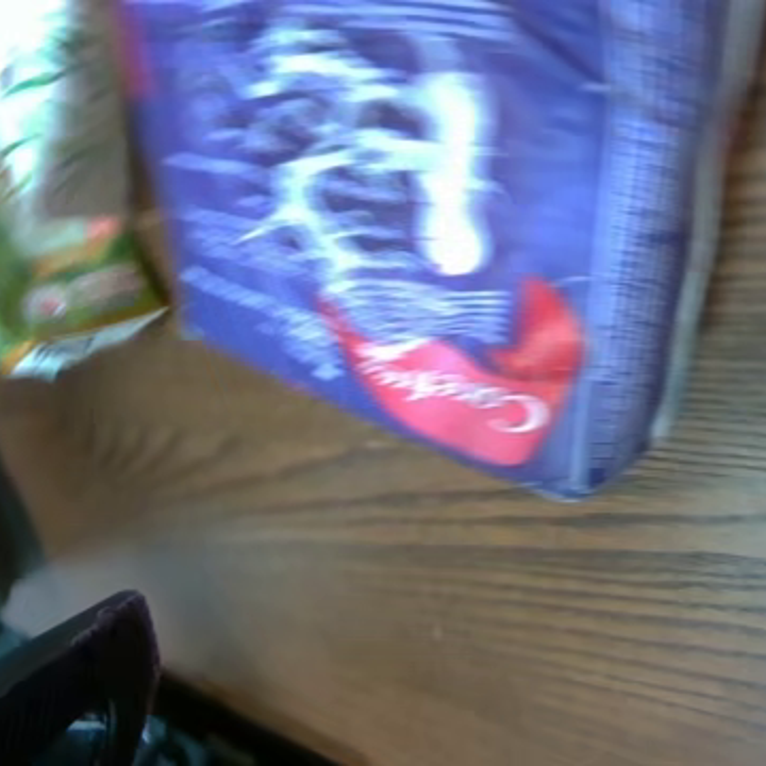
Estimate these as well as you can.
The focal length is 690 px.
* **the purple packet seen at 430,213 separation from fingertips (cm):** 6.5
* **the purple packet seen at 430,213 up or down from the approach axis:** up
